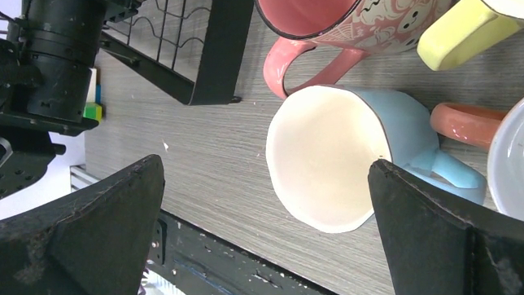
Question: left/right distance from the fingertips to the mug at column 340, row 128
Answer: Right 0.046 metres.

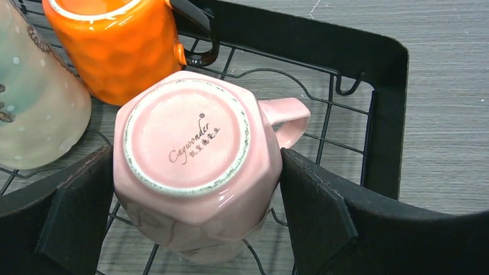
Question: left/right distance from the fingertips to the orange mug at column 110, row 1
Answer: Left 0.055 metres.

